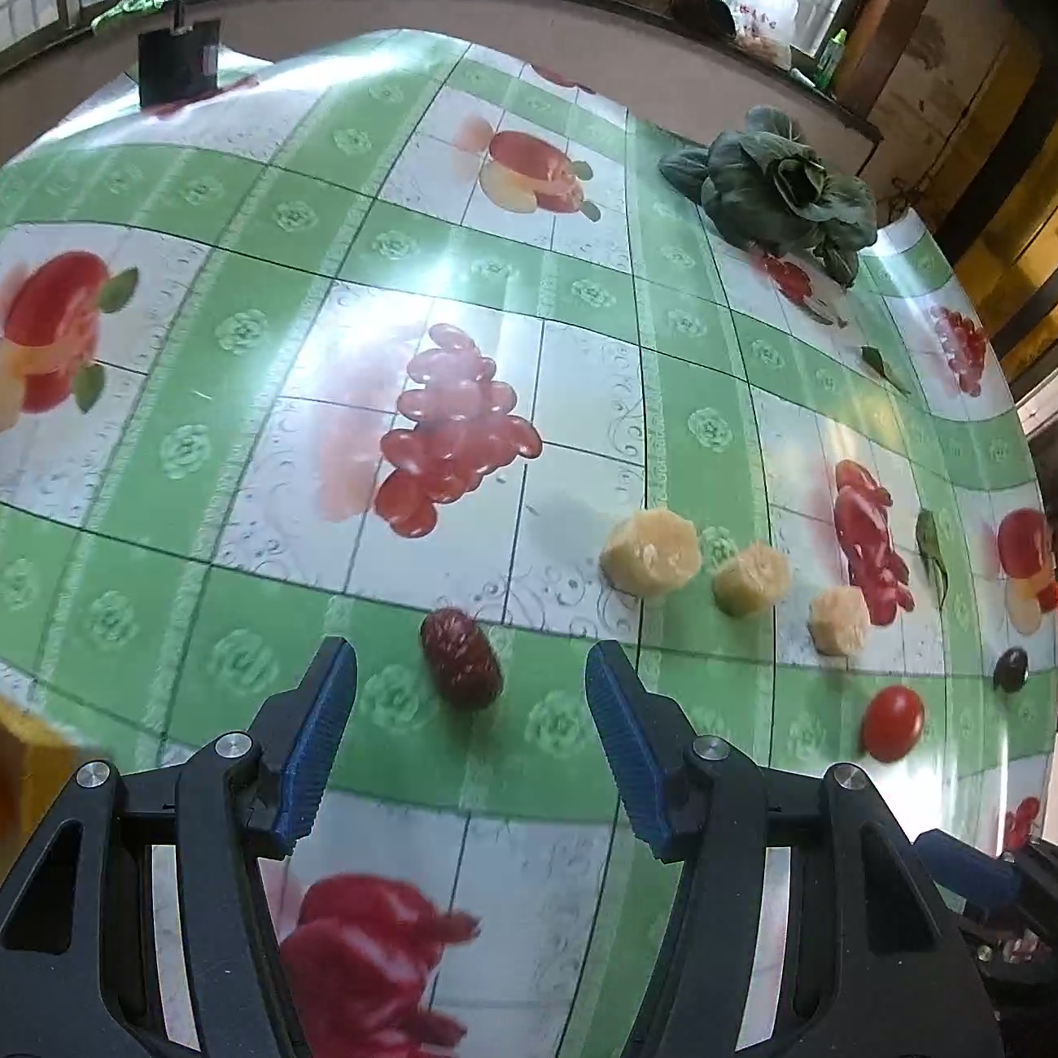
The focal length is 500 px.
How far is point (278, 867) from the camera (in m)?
0.12
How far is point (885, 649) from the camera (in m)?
0.17
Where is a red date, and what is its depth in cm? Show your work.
Position in the image: (459, 655)
Opposite edges: (441, 609), (480, 708)
Span in the image = sqrt((480 - 441)^2 + (708 - 609)^2) = 106 px
Actual span ≈ 3.0 cm
Distance from the camera = focal length * actual span / span in the image = 500 * 3.0 / 106 = 14.2 cm
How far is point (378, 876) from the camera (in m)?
0.12
